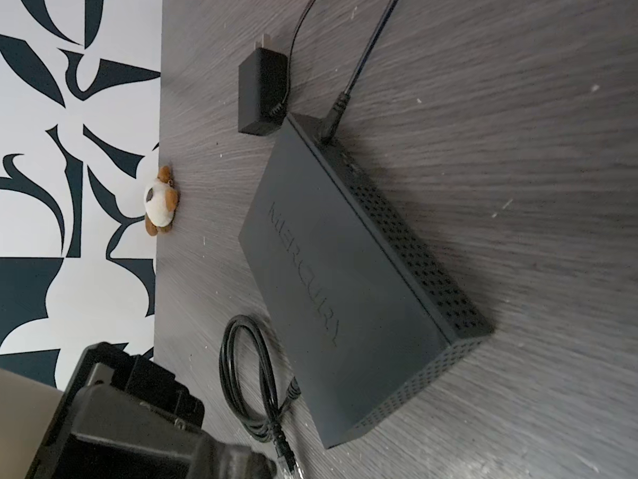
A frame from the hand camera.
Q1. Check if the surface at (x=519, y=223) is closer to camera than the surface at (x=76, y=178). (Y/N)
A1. Y

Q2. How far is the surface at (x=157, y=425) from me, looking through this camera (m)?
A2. It's 0.116 meters away.

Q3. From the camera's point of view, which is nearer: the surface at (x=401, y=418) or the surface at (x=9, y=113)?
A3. The surface at (x=401, y=418) is nearer the lens.

